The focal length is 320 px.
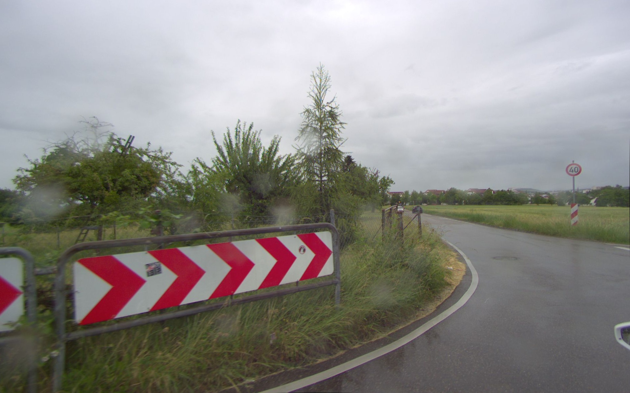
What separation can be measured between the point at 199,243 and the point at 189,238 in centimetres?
11

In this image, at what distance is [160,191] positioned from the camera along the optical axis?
40.6 ft

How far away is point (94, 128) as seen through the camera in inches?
1239

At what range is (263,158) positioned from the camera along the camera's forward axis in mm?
19279

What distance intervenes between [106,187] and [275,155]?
33.9ft

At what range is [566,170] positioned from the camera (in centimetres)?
1516

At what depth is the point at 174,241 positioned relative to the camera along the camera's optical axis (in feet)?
9.73

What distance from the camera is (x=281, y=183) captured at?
1953 cm

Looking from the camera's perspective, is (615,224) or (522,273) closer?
(522,273)

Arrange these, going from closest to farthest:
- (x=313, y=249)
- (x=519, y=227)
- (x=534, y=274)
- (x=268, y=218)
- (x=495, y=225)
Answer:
(x=313, y=249), (x=534, y=274), (x=519, y=227), (x=495, y=225), (x=268, y=218)

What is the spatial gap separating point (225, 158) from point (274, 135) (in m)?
3.41

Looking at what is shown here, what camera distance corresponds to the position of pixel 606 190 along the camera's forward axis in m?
14.4

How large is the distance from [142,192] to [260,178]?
8178mm

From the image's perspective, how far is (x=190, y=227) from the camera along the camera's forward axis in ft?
10.0

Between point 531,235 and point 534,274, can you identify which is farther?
point 531,235

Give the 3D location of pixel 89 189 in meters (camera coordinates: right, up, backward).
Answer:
(-7.50, 0.30, -10.61)

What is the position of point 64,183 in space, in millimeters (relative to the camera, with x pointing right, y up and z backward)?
(-8200, 488, -10474)

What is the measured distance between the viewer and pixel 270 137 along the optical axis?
1942 cm

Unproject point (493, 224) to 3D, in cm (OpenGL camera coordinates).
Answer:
(1212, -169, -2228)

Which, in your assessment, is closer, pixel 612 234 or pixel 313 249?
pixel 313 249

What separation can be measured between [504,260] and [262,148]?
614 inches

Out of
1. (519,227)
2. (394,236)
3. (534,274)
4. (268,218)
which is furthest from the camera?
(268,218)

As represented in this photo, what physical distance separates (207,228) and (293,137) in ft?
28.7
